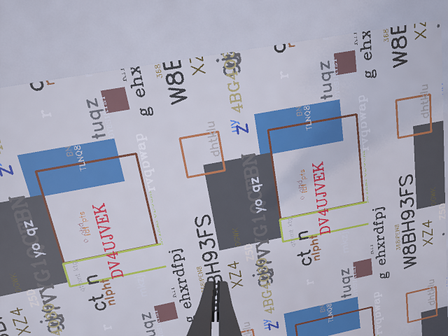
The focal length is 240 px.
**Question:** How far away is the sheet of paper at column 231, row 192 from the hand's fingertips? Use metres.
**Answer:** 0.047

**Question:** quick check: pixel column 161, row 103 left or right of the tool tip
**Answer:** left

**Question:** Current distance from fingertips to pixel column 402, row 251? Use metres.
**Answer:** 0.120

**Question:** Can you confirm the jaws are lined up with pixel column 281, row 115 to within 0.05 metres?
**Answer:** No.

